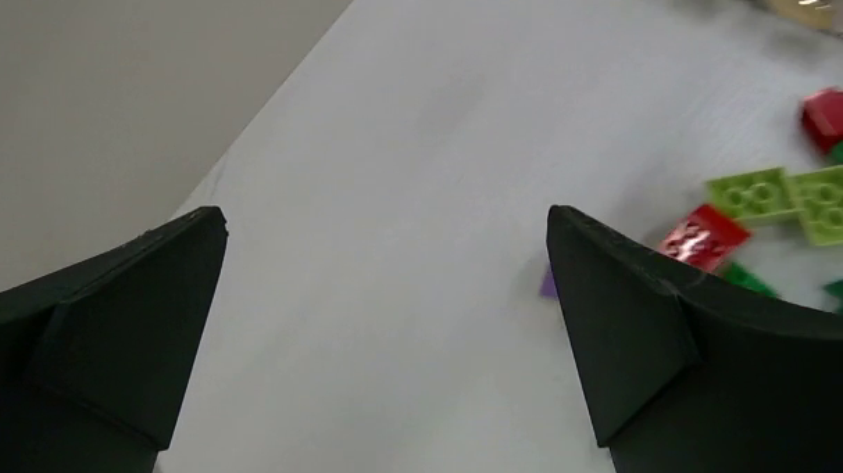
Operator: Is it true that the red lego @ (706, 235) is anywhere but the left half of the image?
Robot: Yes.
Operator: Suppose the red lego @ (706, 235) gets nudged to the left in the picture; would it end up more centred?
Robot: Yes.
